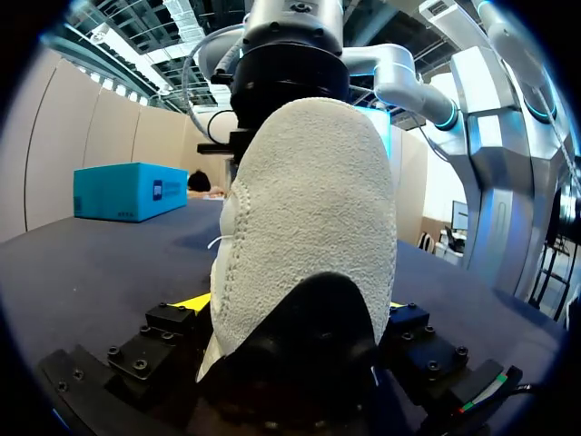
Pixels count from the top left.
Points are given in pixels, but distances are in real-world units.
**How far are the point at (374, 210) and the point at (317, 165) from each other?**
24 millimetres

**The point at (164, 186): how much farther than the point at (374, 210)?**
416 millimetres

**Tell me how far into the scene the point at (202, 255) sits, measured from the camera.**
238 millimetres

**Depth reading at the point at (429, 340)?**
47 millimetres

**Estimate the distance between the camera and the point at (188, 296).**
142 millimetres

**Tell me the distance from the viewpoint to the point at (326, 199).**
59 millimetres

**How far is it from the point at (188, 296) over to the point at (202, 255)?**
102 millimetres

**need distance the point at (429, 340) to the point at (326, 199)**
67 millimetres

